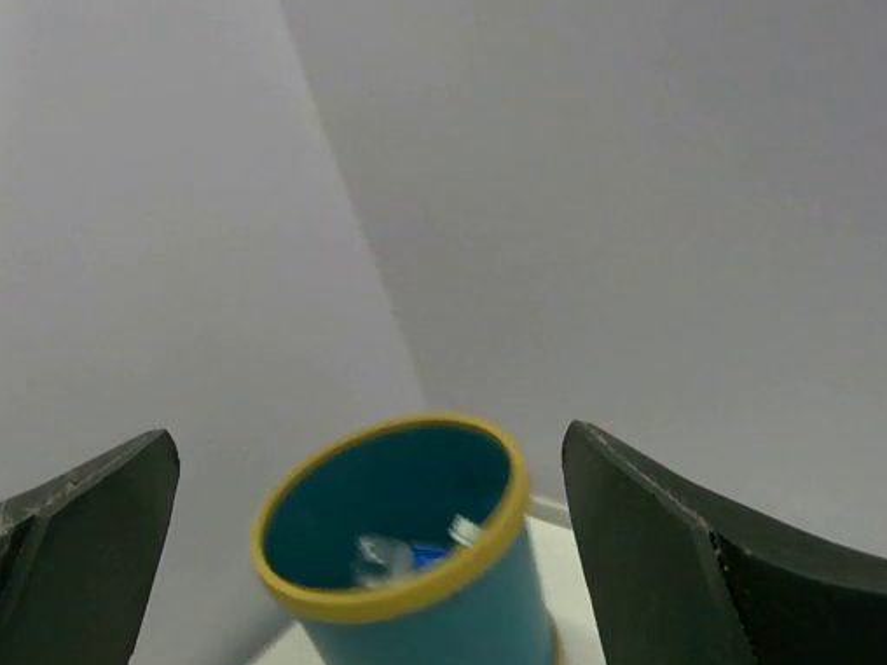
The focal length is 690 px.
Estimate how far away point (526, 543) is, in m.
0.56
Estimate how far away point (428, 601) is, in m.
0.48
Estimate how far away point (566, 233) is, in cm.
70.0
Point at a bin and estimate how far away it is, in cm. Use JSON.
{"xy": [446, 658], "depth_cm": 51.6}
